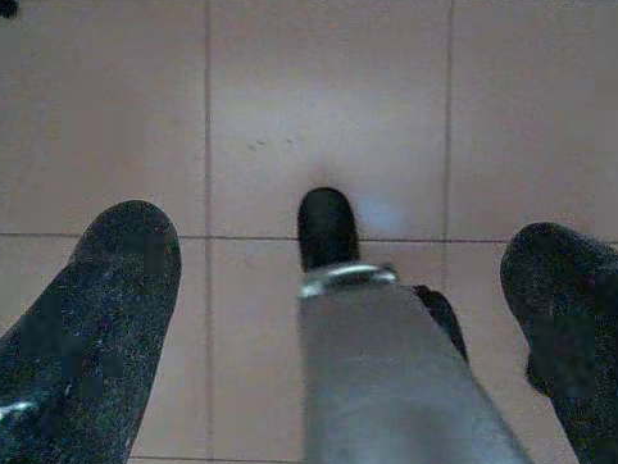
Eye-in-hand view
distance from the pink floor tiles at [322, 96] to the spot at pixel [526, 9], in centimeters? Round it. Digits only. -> 26
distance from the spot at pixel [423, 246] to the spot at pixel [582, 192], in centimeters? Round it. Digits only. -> 20
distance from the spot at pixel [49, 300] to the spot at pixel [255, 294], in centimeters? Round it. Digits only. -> 59
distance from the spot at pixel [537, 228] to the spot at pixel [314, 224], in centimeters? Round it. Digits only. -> 52
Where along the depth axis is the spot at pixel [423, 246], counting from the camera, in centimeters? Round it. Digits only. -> 64
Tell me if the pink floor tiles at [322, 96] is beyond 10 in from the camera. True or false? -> True.
